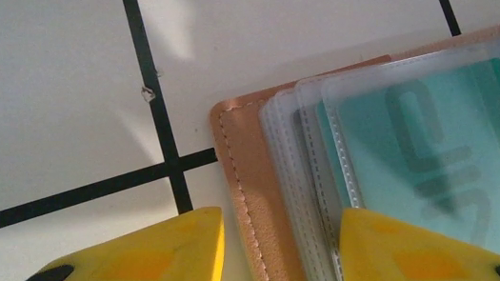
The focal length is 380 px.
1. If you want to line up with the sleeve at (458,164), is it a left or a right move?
right
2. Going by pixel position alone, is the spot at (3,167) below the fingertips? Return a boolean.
false
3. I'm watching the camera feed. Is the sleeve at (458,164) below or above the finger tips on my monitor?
above
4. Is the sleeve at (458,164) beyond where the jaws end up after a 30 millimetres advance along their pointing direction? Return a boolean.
false
